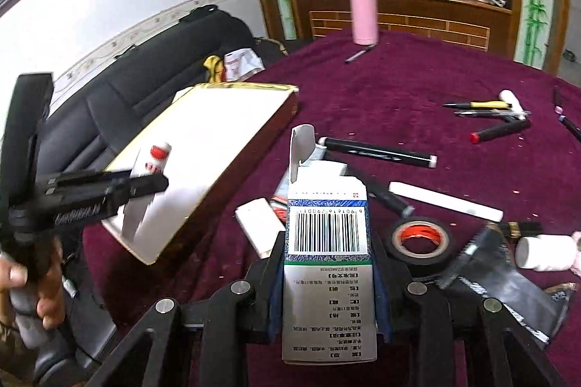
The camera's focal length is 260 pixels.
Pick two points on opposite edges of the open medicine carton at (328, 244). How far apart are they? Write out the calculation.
Physical size ≈ 3.3 cm
Opposite edges: (286, 244), (368, 244)
Size in pixels = 368 − 286 = 82 px
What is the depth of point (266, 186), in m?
0.30
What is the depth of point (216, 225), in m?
0.26
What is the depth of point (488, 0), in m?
0.80
